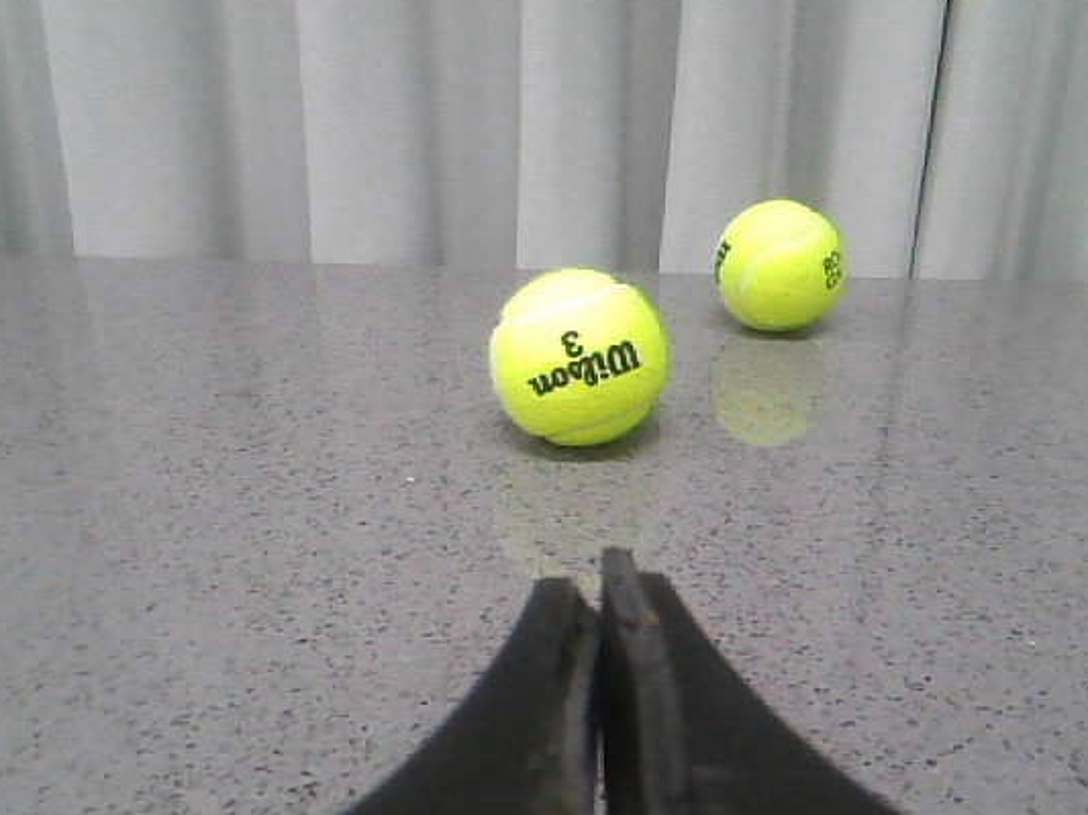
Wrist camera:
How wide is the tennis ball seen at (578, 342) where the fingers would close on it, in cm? 7
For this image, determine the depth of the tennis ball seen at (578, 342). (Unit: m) 0.37
